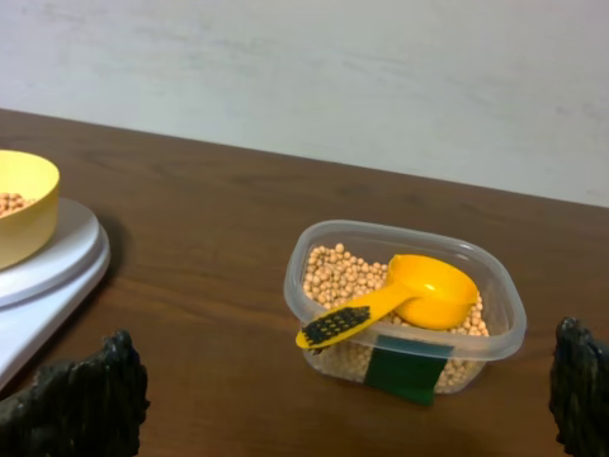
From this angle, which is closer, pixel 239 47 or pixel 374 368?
pixel 374 368

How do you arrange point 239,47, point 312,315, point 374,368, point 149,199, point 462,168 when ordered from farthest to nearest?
point 462,168 → point 239,47 → point 149,199 → point 374,368 → point 312,315

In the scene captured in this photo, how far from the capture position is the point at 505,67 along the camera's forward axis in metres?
0.531

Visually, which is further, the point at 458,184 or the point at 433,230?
the point at 458,184

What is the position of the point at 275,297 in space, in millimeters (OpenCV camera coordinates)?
(-23, 59, 354)

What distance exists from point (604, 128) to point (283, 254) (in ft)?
1.667

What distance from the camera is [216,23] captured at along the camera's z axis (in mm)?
541

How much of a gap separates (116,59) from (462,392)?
1.924 ft

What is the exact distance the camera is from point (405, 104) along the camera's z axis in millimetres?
569

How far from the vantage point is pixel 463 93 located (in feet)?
1.815

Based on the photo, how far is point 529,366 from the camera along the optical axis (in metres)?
0.312

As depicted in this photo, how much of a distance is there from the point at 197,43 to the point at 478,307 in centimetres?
48.2

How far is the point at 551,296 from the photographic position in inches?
15.88

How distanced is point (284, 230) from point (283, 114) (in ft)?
0.723

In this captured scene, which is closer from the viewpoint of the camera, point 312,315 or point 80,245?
point 312,315

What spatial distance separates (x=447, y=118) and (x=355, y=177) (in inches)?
6.13

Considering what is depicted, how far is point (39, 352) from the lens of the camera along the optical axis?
0.289 m

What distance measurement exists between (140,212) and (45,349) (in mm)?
185

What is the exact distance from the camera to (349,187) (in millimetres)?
551

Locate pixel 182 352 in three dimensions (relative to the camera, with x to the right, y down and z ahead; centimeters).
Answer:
(-8.6, 8.8, 30.0)

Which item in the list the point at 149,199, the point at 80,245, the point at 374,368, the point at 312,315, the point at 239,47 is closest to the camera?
the point at 312,315

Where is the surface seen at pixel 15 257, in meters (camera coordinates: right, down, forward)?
(-0.191, 0.019, 0.288)

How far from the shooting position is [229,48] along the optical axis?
55.5 centimetres
